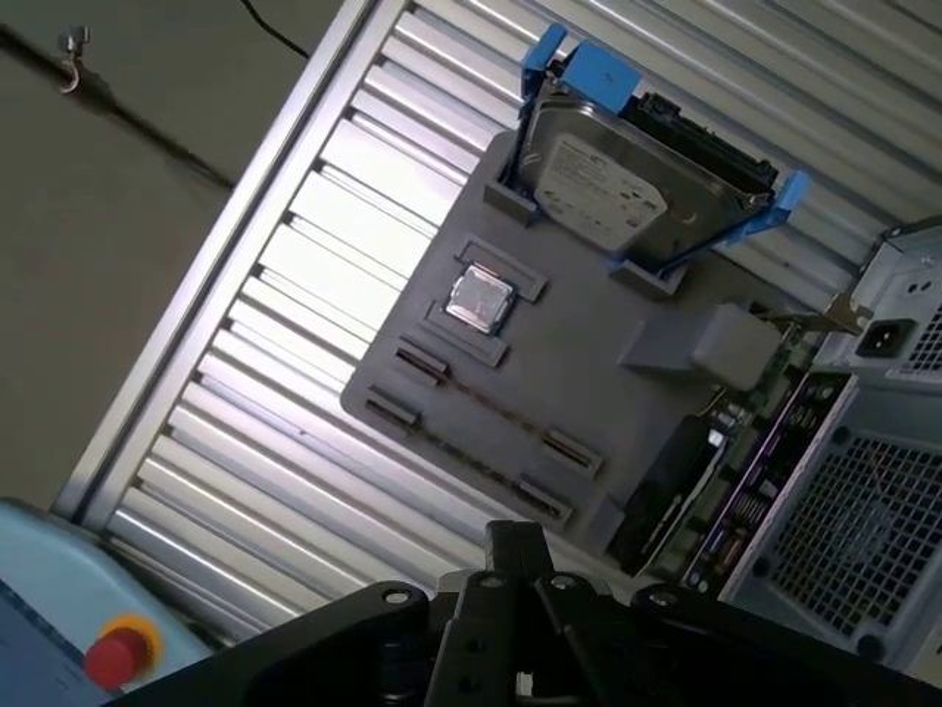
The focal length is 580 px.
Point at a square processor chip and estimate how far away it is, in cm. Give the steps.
Location: (482, 298)
Opposite edges: (453, 283), (506, 313)
Apparent size = sqrt((506 - 453)^2 + (313 - 283)^2) = 61 px
True size: about 3.7 cm
Distance from the camera = focal length * true size / apparent size = 580 * 3.7 / 61 = 35.2 cm
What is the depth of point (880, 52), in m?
0.376
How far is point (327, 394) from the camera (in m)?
0.376
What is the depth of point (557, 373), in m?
0.370
